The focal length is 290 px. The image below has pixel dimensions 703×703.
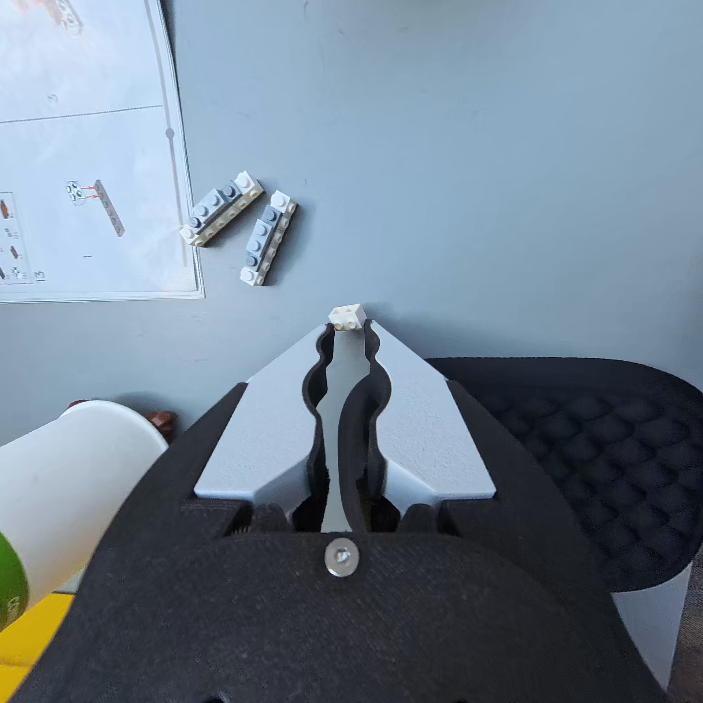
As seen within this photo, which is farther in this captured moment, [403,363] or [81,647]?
[403,363]

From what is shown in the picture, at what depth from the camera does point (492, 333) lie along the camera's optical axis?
0.155 meters

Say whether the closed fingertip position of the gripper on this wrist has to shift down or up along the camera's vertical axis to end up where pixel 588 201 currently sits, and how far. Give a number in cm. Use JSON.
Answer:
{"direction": "up", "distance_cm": 5.5}

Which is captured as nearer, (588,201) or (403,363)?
(403,363)

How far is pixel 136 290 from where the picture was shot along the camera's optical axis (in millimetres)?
180

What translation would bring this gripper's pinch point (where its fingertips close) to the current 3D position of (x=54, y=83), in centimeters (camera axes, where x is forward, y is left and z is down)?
(0.5, 15.8, -12.9)

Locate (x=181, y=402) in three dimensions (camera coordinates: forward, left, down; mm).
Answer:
(193, 111, 33)

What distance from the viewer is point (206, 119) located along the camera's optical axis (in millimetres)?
153

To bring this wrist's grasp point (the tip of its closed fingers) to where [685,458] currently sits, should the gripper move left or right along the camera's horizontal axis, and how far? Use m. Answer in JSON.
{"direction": "right", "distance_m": 0.154}

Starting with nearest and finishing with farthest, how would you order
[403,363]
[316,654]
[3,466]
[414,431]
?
[316,654] < [414,431] < [403,363] < [3,466]

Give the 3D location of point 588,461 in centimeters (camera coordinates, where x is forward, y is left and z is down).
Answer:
(14.3, -11.5, 5.3)

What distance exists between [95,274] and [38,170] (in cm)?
6.5

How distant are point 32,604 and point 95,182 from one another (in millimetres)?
210

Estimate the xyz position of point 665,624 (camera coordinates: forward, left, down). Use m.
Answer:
(0.173, -0.184, 0.160)

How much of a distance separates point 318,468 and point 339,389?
3.93 inches

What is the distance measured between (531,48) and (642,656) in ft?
1.104

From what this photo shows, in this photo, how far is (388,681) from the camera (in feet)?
0.126

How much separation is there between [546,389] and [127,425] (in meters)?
0.227

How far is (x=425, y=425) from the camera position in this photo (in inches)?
3.12

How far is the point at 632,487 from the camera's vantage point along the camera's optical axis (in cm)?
14.2

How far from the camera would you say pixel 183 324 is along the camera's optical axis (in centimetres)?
18.1

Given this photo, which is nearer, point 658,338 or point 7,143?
point 658,338

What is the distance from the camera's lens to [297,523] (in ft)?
0.626

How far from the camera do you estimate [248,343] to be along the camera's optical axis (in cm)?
17.7

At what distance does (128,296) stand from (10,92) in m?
0.121

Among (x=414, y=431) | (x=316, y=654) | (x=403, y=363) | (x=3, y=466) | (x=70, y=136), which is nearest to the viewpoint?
(x=316, y=654)

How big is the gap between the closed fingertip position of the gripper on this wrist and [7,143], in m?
0.226
